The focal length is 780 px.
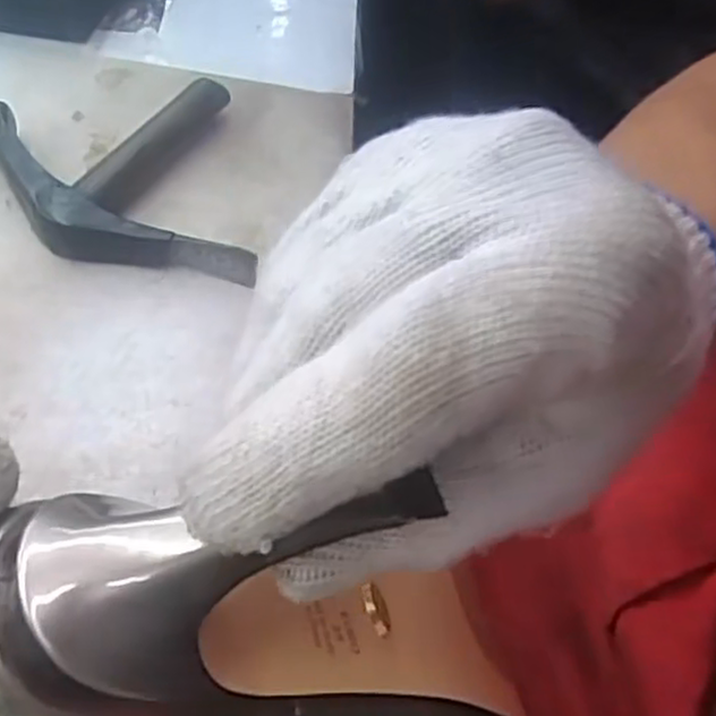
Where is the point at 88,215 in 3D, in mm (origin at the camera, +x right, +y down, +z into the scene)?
(-124, -66, 341)

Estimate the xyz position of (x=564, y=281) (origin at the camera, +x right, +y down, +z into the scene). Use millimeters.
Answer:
(35, -14, 145)

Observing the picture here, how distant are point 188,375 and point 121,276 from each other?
0.062m

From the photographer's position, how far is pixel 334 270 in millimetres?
164

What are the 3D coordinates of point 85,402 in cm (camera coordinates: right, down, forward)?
(-11.5, 1.8, 31.8)

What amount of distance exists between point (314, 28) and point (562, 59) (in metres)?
0.303

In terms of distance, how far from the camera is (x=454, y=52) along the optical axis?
675 millimetres

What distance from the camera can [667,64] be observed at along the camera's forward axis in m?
0.740

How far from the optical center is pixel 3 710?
0.510ft

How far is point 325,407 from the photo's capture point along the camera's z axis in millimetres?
140

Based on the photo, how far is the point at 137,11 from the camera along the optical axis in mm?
464

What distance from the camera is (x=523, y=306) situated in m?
0.142

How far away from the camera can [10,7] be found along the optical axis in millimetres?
420

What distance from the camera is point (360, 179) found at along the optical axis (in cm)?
18.7

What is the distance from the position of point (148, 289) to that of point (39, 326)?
0.053 metres

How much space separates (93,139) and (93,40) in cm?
9.2

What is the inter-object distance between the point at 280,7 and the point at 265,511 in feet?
1.433

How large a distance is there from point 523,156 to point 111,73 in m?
0.351
